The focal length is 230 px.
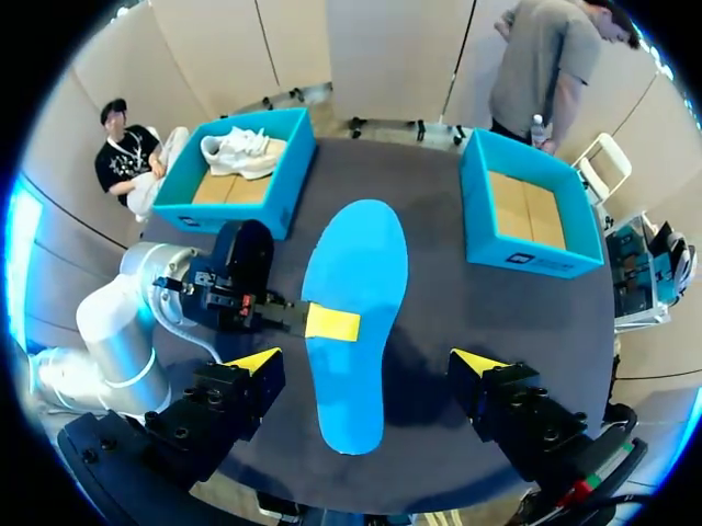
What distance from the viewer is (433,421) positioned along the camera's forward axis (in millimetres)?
388

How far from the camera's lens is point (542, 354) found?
1.377ft

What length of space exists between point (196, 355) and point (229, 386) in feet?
1.75

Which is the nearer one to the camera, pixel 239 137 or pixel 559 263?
pixel 559 263

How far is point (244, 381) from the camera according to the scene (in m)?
0.07

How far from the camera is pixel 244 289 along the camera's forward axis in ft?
0.57

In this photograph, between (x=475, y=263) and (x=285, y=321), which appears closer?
(x=285, y=321)

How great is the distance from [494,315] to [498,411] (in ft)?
1.49

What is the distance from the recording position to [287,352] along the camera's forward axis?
16.87 inches

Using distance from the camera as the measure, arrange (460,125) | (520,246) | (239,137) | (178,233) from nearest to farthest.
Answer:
1. (520,246)
2. (239,137)
3. (178,233)
4. (460,125)

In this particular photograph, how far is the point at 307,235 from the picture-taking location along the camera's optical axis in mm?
500

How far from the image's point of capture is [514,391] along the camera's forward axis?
6.5 cm

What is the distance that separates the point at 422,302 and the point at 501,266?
0.21 metres

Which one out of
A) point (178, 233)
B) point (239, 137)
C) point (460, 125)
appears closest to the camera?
point (239, 137)

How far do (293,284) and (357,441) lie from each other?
0.35 metres

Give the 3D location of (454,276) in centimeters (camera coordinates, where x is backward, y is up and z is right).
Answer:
(-47.5, -1.6, 19.1)

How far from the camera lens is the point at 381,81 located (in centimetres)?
116.5

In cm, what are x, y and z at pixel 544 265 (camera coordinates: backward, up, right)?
(-42.0, 0.9, 41.3)

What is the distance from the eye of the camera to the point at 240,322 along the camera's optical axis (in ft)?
0.56

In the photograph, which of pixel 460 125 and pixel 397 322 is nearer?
pixel 397 322

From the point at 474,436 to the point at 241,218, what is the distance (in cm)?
68.1

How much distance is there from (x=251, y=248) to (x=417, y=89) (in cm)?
165.3

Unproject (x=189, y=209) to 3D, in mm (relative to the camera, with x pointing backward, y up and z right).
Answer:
(-381, 129, -384)
